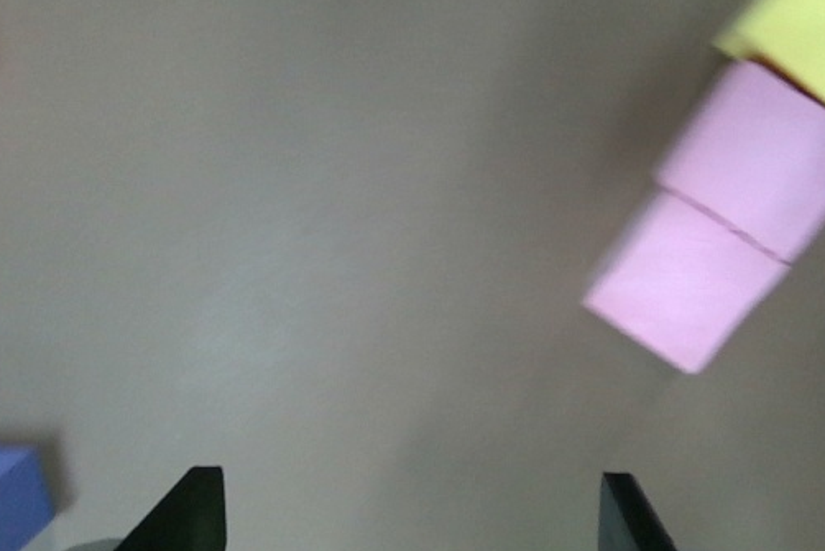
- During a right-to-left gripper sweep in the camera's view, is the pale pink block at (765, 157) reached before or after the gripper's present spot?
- before
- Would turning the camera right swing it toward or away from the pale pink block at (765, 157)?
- toward
